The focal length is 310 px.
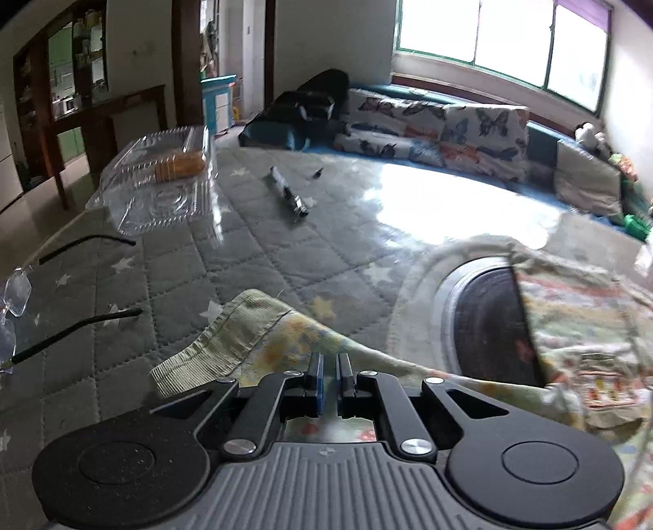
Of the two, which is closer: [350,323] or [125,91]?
[350,323]

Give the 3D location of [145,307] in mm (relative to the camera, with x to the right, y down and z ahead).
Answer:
(-144, 15, 207)

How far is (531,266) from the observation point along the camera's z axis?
27.7 centimetres

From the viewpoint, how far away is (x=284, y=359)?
0.18m

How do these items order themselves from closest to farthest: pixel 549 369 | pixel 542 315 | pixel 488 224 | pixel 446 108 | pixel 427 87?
pixel 549 369 < pixel 542 315 < pixel 488 224 < pixel 446 108 < pixel 427 87

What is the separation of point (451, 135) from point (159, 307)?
1.78 meters

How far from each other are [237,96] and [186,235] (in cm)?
391.8

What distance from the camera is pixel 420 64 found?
1882 millimetres

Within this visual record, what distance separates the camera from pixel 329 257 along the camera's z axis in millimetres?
265

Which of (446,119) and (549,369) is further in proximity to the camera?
(446,119)

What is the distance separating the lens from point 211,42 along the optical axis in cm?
263.2

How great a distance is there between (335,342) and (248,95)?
13.758 feet

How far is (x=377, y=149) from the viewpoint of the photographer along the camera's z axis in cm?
147.0

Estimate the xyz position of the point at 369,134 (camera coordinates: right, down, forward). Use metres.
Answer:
(0.222, -0.836, 1.508)

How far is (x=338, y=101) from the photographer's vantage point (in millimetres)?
1529

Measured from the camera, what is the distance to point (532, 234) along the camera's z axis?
33.4cm

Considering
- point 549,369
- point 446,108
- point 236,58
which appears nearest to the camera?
point 549,369

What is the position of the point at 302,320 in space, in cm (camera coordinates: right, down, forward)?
(-1.7, 2.1, 19.3)

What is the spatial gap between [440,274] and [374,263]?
6.1 centimetres

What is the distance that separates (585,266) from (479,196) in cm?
19.0

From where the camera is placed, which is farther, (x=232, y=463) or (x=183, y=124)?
(x=183, y=124)

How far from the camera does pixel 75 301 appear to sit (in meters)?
0.20

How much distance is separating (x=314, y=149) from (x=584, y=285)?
1448 mm
